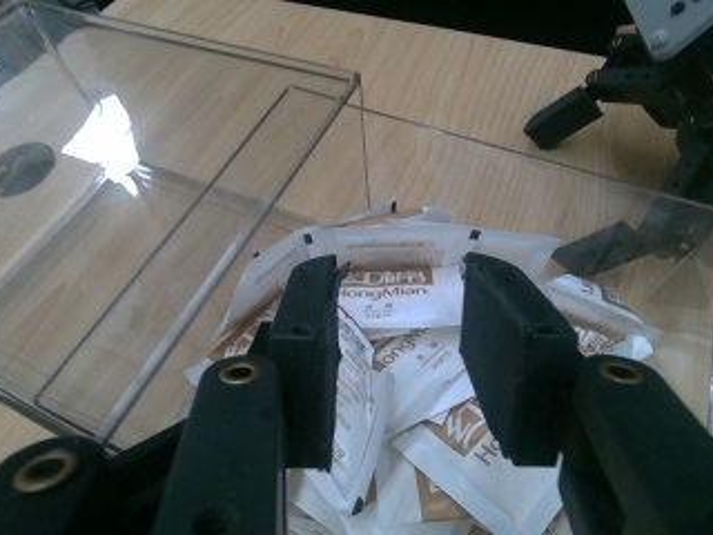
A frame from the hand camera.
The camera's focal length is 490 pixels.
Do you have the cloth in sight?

No.

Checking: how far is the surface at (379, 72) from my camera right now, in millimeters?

367

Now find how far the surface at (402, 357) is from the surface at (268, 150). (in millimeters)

91

